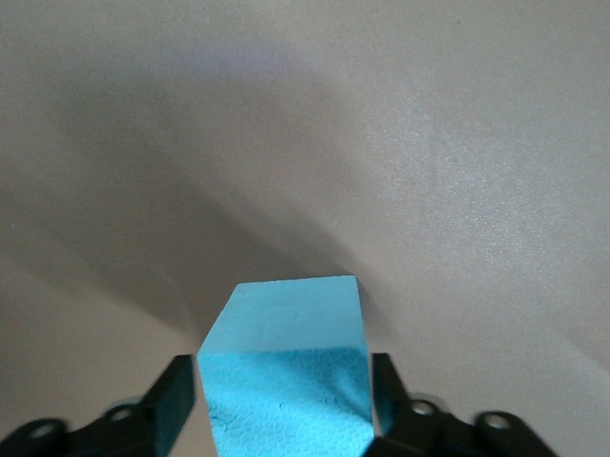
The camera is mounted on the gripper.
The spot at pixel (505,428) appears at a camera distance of 9.6 cm.
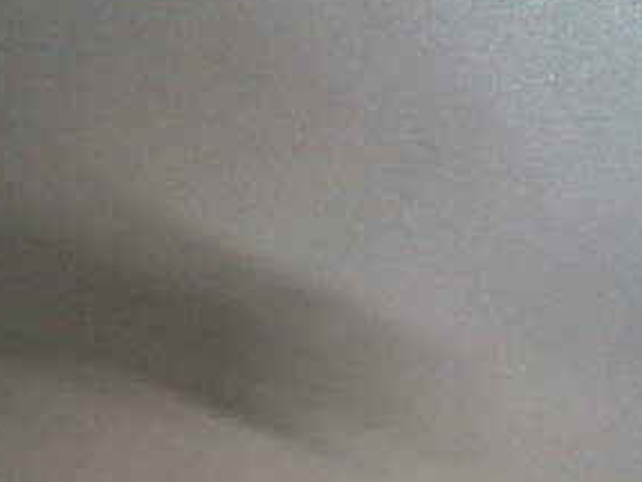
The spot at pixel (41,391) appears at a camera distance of 22.6 cm.
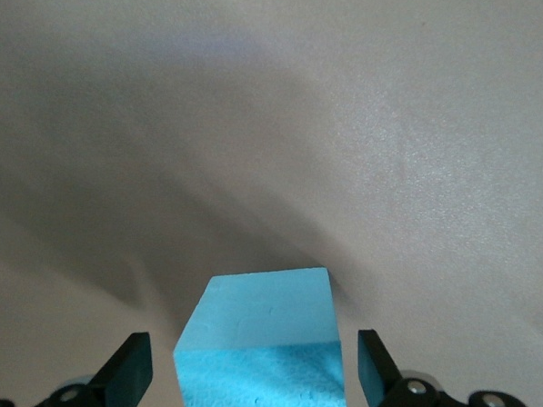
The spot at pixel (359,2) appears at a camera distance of 14.7 cm.
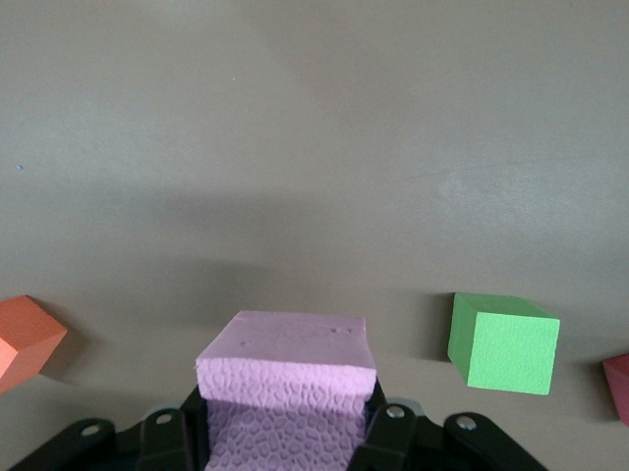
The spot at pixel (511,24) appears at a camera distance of 31.6 cm.
